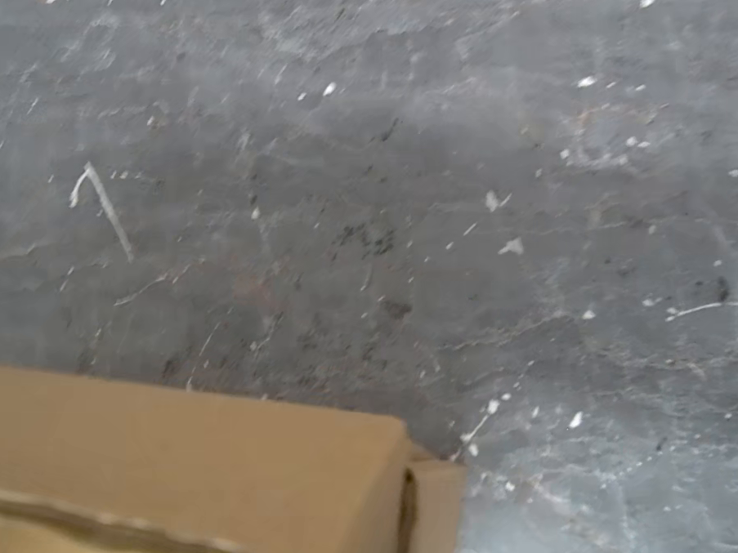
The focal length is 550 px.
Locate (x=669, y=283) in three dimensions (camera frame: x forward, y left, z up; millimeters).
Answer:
(249, -138, -3)

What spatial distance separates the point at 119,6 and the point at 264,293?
0.214 m

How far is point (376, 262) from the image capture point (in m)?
0.282

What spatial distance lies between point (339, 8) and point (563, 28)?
0.418 ft

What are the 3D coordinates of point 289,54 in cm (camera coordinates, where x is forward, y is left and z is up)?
(32.3, 4.7, 12.2)

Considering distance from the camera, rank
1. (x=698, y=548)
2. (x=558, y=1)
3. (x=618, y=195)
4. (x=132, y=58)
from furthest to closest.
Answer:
(x=132, y=58)
(x=558, y=1)
(x=618, y=195)
(x=698, y=548)

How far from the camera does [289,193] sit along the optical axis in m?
0.302

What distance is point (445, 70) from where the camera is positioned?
299 mm

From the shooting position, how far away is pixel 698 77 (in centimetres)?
26.8

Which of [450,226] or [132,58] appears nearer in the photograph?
[450,226]

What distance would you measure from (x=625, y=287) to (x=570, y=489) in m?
0.089

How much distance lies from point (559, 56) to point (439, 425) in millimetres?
188

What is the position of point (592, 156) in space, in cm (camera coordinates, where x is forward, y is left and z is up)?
(27.0, -11.1, 5.6)

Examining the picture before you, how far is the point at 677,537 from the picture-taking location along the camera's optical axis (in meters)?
0.226

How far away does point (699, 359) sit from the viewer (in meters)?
0.240

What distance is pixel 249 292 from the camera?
29.4 centimetres

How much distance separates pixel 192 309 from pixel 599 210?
8.45 inches

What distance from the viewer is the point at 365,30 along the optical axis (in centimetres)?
31.6

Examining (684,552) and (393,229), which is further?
(393,229)

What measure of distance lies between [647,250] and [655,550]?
12.2 centimetres

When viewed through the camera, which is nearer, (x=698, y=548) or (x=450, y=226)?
(x=698, y=548)

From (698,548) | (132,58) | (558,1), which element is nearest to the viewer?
(698,548)

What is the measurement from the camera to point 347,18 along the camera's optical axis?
1.050ft
